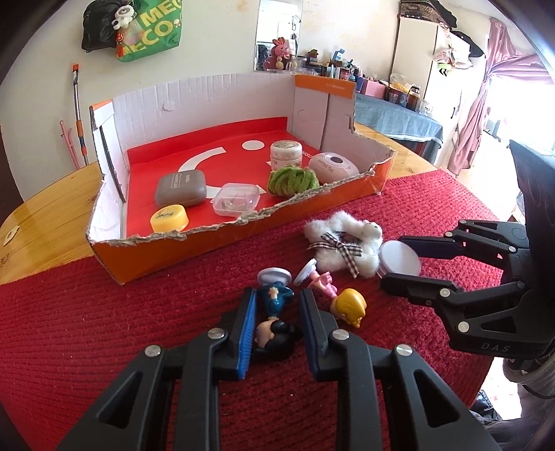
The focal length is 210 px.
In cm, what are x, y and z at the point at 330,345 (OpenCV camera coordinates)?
(2.0, 3.9, 7.2)

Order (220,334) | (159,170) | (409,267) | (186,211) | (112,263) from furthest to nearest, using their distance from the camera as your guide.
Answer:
(159,170), (186,211), (409,267), (112,263), (220,334)

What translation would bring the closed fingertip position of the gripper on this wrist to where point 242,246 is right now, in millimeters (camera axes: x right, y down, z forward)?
(-25, -31, 22)

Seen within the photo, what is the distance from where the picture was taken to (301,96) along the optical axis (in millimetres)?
271

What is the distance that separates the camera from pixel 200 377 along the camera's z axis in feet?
0.173

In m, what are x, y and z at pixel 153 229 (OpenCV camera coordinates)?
(-0.093, -0.009, 0.139)

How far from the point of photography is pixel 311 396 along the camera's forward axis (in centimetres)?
8.7

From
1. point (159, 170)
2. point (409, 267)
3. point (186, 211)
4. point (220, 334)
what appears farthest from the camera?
point (159, 170)

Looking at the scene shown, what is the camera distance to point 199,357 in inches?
2.42

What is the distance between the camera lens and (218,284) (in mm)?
130

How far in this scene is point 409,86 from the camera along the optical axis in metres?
1.059

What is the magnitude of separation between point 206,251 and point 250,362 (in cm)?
8.0

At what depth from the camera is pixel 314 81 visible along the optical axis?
0.769 feet

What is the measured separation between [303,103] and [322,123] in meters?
0.054

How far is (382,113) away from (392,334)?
1.053m

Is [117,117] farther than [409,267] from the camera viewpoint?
Yes

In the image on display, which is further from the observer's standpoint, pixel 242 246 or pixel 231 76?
pixel 231 76

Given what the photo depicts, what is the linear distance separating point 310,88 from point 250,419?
35.5 cm

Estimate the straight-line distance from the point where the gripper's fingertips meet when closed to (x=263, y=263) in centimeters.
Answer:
2.5

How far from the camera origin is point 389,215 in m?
0.194

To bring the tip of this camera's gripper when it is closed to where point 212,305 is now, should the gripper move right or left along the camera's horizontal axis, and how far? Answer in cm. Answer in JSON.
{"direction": "left", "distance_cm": 3.9}

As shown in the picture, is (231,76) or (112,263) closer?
(112,263)

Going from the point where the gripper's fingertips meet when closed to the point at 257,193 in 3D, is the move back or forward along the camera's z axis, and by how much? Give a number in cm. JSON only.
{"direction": "forward", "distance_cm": 3.7}

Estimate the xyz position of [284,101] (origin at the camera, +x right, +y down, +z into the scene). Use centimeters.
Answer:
(1.0, -22.2, 28.6)

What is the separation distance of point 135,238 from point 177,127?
0.714ft

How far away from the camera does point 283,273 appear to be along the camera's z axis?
0.118m

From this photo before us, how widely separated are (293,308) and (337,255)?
0.045m
